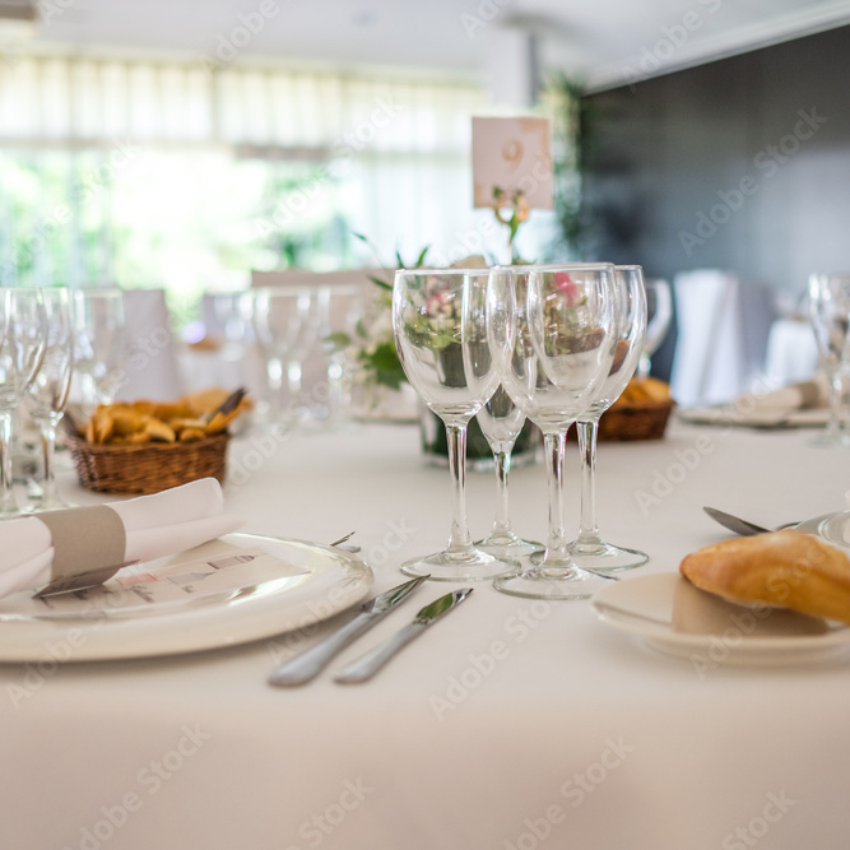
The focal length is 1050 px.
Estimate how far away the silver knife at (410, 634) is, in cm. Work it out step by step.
Edge pixels: (342, 684), (470, 588)
Physical size across the view ≈ 9.6 cm
Size in the image = √((470 - 342)² + (684 - 588)²) = 160 px
Depth = focal length × physical size / size in the image = 1050 × 9.6 / 160 = 63.0 cm
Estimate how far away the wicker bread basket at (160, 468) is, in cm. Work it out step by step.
Edge pixels: (76, 468), (226, 462)
Physical size across the view ≈ 17.5 cm
Size in the image = √((226 - 76)² + (468 - 462)²) = 150 px
Depth = focal length × physical size / size in the image = 1050 × 17.5 / 150 = 122.5 cm
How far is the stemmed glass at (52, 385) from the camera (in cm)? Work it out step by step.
Edge pixels: (53, 287), (43, 510)
Physical size across the view ≈ 24.1 cm
Size in the image = √((53 - 43)² + (510 - 287)²) = 223 px
Depth = focal length × physical size / size in the image = 1050 × 24.1 / 223 = 113.5 cm
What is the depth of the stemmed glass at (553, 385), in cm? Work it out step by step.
Edge pixels: (551, 265), (551, 598)
Physical size across the view ≈ 23.1 cm
Size in the image = 598 - 265 = 333 px
Depth = focal length × physical size / size in the image = 1050 × 23.1 / 333 = 72.8 cm
